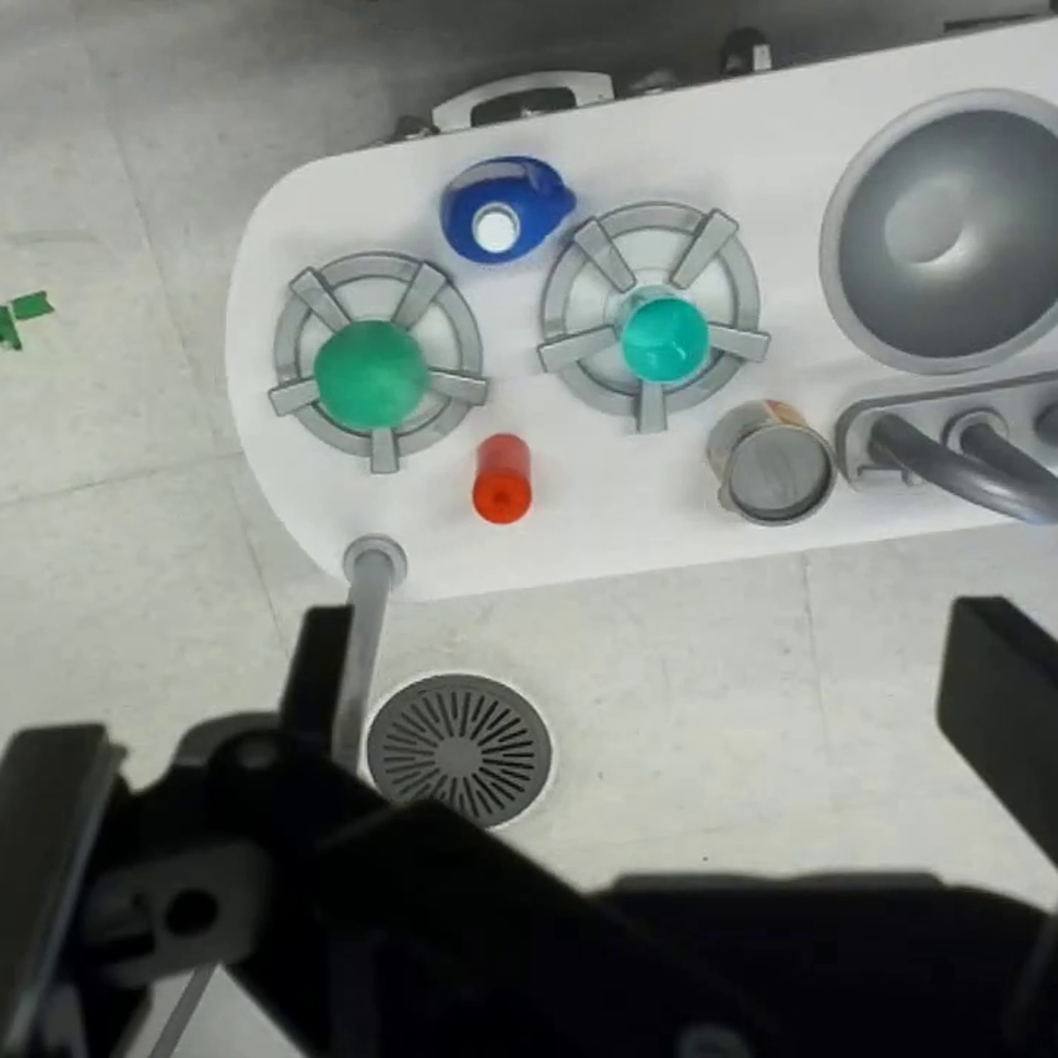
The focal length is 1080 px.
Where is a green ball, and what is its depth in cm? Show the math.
Position in the image: (371, 373)
Opposite edges: (329, 416), (409, 336)
Apparent size = sqrt((409 - 329)^2 + (416 - 336)^2) = 113 px
True size: about 6.6 cm
Distance = focal length * true size / apparent size = 1080 * 6.6 / 113 = 63.1 cm
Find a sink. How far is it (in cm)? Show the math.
Position in the image: (966, 229)
Opposite edges: (873, 141), (1056, 324)
Apparent size = sqrt((1056 - 873)^2 + (324 - 141)^2) = 259 px
True size: about 16.2 cm
Distance = focal length * true size / apparent size = 1080 * 16.2 / 259 = 67.6 cm
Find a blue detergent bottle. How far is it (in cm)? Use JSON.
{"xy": [501, 210], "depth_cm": 55.0}
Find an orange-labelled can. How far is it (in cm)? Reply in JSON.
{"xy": [773, 462], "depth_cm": 64.0}
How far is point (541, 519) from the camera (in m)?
0.723
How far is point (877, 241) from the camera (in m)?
0.656
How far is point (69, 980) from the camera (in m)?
0.087
